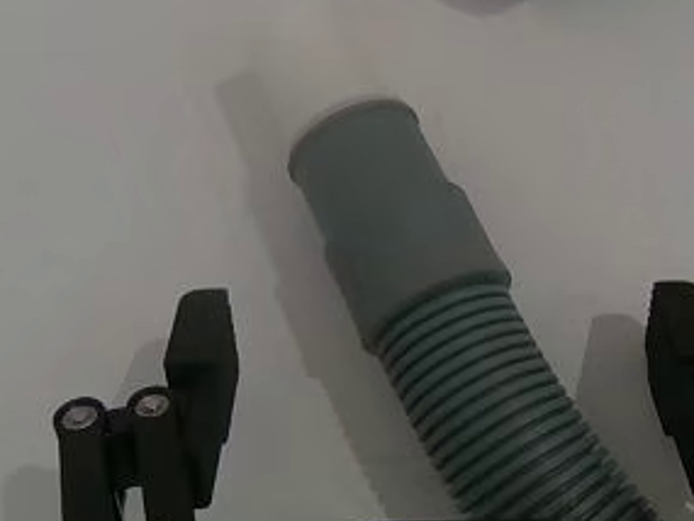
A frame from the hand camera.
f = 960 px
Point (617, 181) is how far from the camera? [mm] 173 mm.
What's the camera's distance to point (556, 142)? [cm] 17.7 cm.
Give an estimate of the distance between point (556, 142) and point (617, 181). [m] 0.013 m.
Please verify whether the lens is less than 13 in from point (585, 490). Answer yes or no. Yes.
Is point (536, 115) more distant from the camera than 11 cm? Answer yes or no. Yes.
